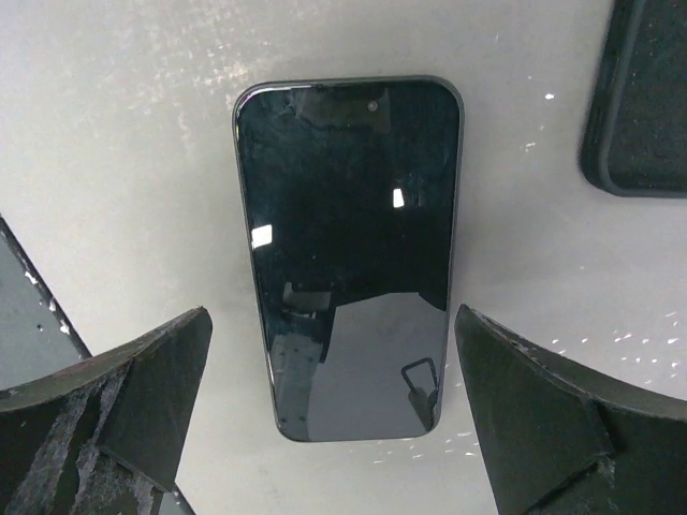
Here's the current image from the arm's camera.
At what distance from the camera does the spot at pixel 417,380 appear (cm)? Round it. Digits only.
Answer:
17
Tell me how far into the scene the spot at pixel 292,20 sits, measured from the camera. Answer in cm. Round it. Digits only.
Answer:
13
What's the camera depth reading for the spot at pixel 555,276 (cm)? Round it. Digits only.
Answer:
16
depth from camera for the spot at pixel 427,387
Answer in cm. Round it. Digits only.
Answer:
18
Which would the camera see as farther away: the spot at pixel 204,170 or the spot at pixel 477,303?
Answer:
spot at pixel 477,303
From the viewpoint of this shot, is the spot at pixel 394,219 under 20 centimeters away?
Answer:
yes
